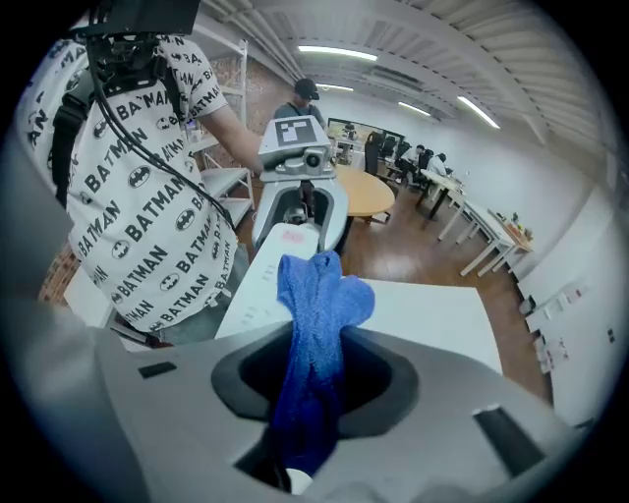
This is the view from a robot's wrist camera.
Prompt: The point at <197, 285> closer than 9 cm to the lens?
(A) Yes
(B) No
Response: B

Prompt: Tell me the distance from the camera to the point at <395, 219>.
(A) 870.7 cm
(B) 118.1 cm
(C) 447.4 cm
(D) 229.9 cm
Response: D

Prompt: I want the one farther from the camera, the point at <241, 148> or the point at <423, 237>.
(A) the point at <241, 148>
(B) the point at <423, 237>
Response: B

